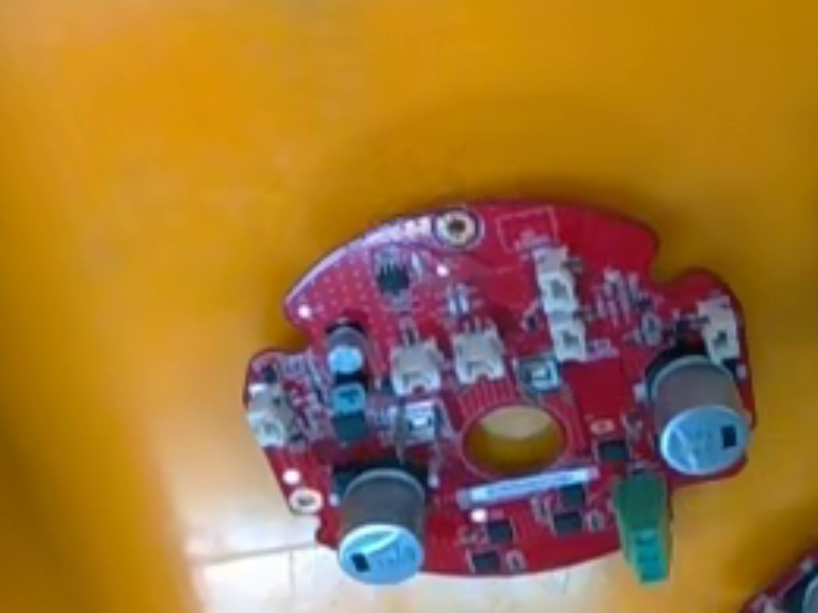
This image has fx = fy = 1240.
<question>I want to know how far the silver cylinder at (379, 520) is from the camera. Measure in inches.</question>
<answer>8.7 in</answer>
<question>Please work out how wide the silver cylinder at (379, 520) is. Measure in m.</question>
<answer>0.015 m</answer>
